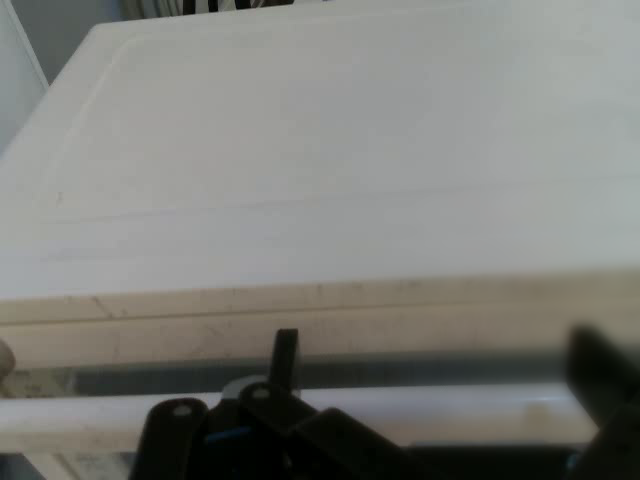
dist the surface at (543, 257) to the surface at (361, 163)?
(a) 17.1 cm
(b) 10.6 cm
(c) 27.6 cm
b
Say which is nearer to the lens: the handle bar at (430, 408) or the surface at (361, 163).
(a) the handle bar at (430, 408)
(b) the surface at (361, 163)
a
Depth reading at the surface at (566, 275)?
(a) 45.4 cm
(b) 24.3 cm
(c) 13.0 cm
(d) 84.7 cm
b
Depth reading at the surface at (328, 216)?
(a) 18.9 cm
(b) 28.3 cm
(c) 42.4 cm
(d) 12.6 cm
b
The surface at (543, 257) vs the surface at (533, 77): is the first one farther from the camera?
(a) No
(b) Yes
a
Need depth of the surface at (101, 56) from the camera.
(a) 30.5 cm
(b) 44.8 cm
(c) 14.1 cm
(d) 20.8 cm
b
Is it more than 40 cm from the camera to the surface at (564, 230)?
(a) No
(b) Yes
a
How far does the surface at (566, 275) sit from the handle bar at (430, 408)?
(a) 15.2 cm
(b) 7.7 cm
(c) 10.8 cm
b
